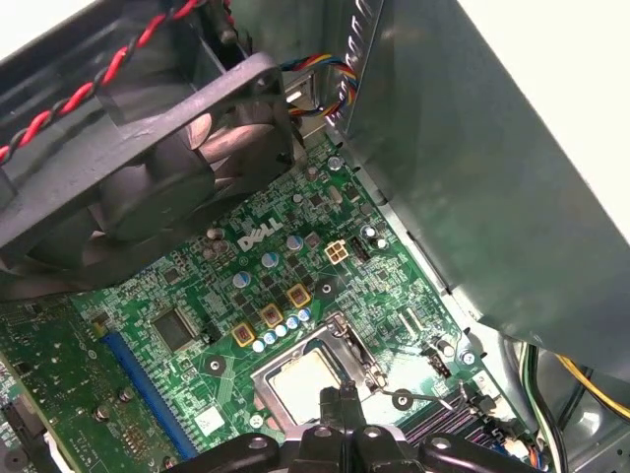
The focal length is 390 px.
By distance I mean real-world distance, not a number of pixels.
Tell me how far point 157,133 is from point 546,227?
9.8 cm

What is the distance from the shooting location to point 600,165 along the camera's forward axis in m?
0.080

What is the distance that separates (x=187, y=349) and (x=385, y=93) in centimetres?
16.8

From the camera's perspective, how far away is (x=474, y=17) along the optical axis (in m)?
0.081

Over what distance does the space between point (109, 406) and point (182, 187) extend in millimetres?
124

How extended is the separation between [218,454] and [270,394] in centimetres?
12.1

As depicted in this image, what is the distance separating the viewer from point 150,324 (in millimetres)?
216

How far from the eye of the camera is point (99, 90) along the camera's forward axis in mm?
75

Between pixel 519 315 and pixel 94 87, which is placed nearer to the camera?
pixel 94 87

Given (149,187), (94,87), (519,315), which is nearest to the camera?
(94,87)

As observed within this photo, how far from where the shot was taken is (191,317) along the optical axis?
0.218 meters

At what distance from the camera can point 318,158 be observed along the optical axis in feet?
0.731

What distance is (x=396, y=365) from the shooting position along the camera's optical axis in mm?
218

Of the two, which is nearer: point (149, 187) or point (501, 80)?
point (501, 80)

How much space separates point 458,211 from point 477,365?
0.374 feet

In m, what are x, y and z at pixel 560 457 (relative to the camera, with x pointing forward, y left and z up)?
(0.208, -0.132, -0.117)

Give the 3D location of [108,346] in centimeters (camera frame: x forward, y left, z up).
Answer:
(20.5, 11.0, -5.6)

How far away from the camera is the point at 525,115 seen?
0.084 m

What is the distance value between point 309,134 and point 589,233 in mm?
136

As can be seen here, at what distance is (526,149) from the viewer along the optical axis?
0.091 m

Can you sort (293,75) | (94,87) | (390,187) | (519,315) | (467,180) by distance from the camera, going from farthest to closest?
(390,187) → (293,75) → (519,315) → (467,180) → (94,87)

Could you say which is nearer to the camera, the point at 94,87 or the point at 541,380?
the point at 94,87

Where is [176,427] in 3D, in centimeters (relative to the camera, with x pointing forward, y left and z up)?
(21.1, 7.6, -10.1)
